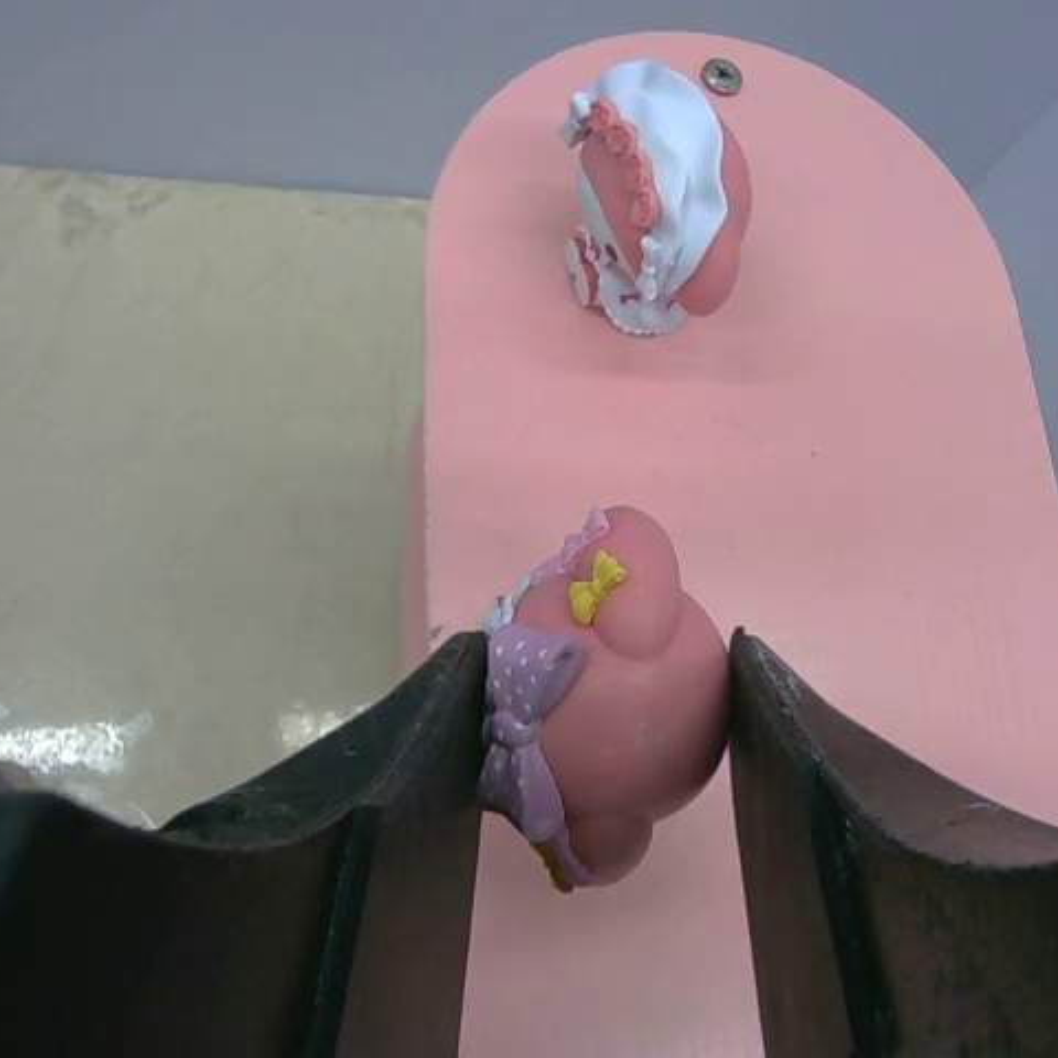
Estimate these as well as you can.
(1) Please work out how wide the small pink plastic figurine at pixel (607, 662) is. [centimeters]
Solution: about 4.5cm
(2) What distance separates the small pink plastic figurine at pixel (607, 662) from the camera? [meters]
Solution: about 0.129m
